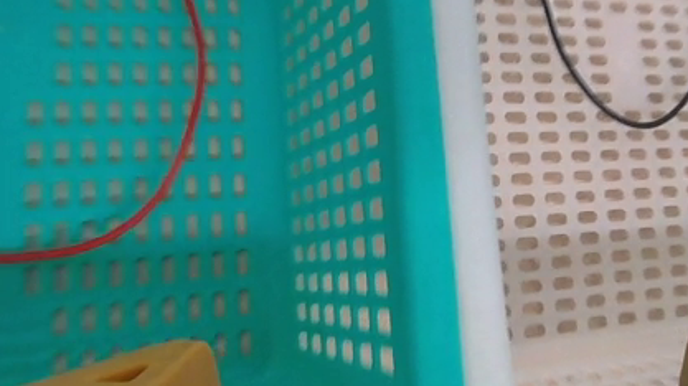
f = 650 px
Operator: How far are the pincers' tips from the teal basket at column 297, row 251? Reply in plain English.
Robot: Measured from the fingertips, the teal basket at column 297, row 251 is 6.3 in away.
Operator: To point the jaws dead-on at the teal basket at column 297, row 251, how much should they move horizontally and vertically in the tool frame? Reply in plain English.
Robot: The sideways and vertical offset from the gripper's axis to the teal basket at column 297, row 251 is 2.2 in to the left and 3.1 in down.
